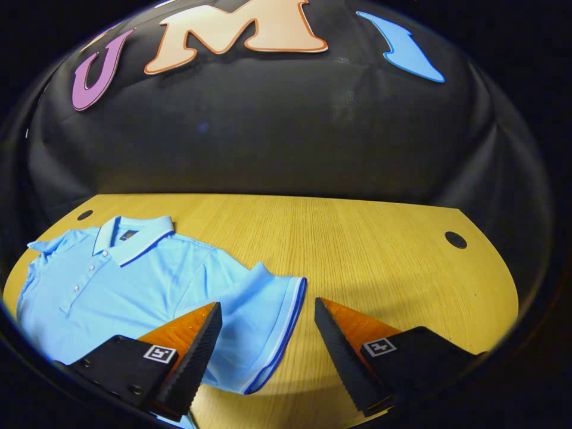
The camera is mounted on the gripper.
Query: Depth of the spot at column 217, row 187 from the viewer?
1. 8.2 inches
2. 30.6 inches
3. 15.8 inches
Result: 3. 15.8 inches
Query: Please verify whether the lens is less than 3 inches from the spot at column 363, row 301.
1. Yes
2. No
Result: 2. No
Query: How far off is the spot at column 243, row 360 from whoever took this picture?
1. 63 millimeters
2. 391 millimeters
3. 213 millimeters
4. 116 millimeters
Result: 4. 116 millimeters
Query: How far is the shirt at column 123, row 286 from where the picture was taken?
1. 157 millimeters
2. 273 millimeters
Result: 1. 157 millimeters
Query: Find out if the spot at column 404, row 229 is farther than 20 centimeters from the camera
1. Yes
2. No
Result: 1. Yes
